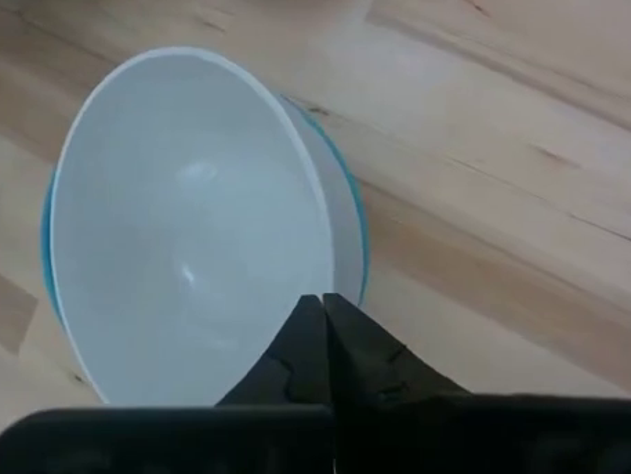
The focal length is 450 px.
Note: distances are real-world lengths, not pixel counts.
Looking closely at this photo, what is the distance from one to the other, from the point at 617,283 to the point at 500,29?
0.450ft

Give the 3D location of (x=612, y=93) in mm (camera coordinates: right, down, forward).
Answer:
(140, -68, 226)

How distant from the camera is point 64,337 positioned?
0.933 ft

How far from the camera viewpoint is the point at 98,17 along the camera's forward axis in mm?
263

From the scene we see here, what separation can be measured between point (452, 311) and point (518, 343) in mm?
36

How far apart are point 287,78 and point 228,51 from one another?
0.039 m

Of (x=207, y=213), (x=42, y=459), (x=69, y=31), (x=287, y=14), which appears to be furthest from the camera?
(x=69, y=31)

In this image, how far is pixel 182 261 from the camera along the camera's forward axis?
0.222m

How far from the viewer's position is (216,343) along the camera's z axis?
0.218m

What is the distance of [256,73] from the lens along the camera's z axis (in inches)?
9.91

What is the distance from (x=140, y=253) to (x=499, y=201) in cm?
18.2

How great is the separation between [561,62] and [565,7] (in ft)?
0.085

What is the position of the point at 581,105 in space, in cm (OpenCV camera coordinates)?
(12.8, -6.3, 22.8)

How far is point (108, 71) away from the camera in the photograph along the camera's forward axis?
0.868 feet

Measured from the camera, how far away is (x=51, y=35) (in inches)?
10.56

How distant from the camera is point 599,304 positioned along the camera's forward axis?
0.769 feet

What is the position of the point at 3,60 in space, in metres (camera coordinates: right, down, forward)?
(-0.207, -0.118, 0.275)

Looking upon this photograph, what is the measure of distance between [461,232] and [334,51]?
0.387 feet

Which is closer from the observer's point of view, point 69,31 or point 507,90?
point 507,90

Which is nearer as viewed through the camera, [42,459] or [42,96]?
[42,459]

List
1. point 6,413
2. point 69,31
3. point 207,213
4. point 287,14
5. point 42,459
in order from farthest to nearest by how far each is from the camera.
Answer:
1. point 6,413
2. point 69,31
3. point 287,14
4. point 207,213
5. point 42,459

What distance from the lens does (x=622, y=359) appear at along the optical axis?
0.235 meters
